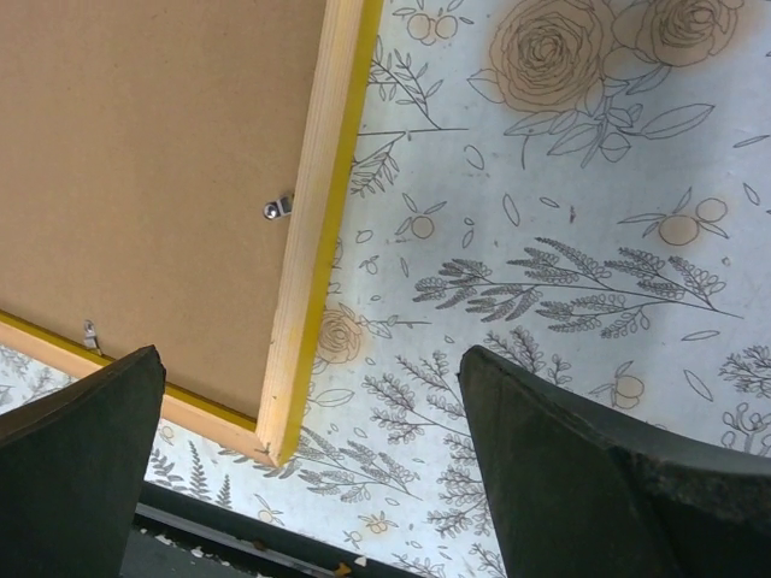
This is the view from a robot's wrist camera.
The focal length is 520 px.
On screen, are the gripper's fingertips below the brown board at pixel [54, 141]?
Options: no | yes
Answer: yes
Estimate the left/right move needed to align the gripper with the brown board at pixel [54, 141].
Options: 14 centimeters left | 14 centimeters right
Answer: 14 centimeters left
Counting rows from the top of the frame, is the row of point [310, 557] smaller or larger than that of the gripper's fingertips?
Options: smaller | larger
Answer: larger
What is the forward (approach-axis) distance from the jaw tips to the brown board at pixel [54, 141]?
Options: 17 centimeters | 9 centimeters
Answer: 17 centimeters
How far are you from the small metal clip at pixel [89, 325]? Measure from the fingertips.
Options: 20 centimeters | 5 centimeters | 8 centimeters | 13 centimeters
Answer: 20 centimeters
